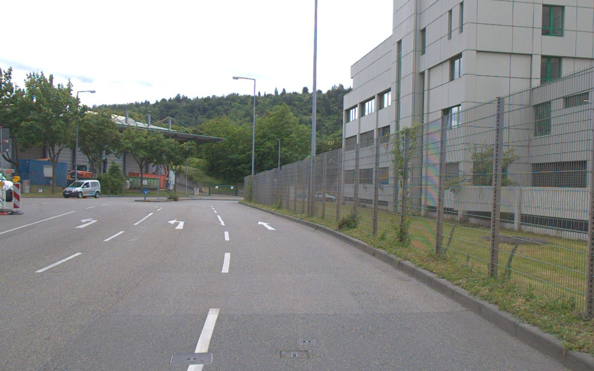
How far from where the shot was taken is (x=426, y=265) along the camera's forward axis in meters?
10.3

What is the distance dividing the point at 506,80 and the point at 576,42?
607cm

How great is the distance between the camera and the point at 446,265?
9.99 metres

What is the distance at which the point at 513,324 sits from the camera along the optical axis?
6460 mm

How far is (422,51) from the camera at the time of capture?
5267 cm

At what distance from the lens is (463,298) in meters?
8.03

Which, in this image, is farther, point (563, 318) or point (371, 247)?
point (371, 247)

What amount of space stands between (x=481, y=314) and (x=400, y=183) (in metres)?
6.84

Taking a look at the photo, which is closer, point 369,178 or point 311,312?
point 311,312

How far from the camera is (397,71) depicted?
5722 centimetres

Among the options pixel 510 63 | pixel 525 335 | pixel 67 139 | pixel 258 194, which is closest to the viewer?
pixel 525 335

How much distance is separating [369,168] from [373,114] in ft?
167

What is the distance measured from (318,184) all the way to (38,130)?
1809 inches

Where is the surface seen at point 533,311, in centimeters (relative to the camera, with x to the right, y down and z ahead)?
(252, 128, 648)

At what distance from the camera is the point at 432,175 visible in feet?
38.5

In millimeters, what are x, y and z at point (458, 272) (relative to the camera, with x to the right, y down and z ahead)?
(2472, 1269, 9314)

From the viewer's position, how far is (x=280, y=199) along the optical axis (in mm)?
36957

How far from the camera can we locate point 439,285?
902cm

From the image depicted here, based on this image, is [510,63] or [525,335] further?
[510,63]

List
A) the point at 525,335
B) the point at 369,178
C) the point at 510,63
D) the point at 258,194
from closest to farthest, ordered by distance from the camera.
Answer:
the point at 525,335 → the point at 369,178 → the point at 510,63 → the point at 258,194

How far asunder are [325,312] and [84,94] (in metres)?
67.6

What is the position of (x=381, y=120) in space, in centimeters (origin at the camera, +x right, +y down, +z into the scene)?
(889, -655, 6456)

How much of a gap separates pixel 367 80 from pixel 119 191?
113ft
